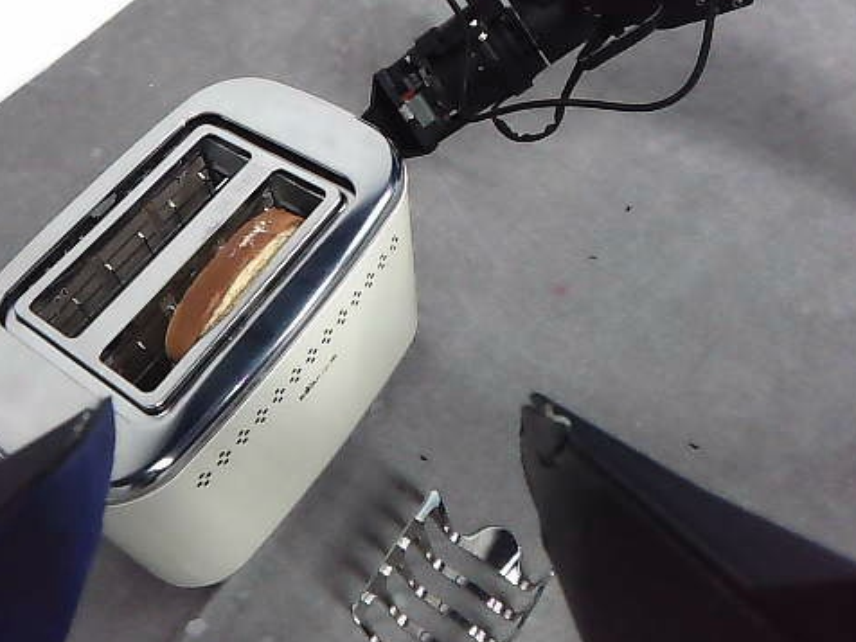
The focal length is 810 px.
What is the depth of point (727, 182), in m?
0.62
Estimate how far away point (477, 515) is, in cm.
50.4
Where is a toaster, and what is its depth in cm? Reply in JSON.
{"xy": [227, 430], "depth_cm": 38.1}
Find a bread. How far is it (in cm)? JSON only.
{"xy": [240, 259], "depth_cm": 41.6}
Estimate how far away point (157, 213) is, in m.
0.46
